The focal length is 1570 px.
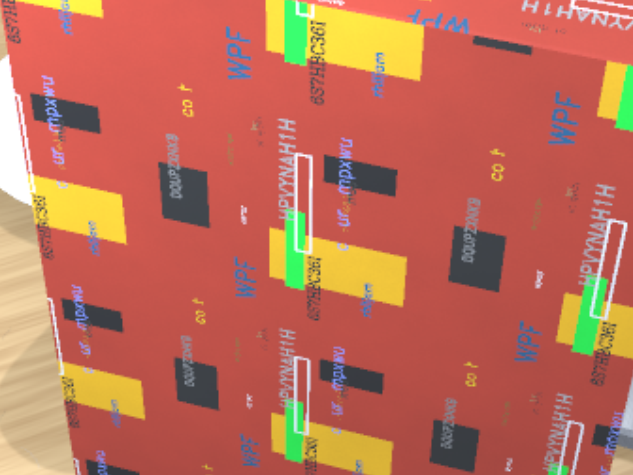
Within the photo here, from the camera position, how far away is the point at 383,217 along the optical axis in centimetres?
47.7

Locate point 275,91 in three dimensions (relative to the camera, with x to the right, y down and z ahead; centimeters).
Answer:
(-1.2, -4.2, 45.3)

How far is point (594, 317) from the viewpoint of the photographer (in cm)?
48.0

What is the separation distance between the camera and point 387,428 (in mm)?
549

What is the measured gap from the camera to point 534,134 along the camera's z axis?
1.431ft

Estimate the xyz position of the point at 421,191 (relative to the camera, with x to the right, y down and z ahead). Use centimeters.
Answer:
(3.1, -1.4, 46.4)

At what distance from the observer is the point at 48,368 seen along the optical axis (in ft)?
2.274

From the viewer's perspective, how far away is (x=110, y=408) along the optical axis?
0.589 metres

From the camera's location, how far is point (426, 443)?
0.549 meters

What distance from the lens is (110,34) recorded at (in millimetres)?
456

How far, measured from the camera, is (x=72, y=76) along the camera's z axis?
473 millimetres
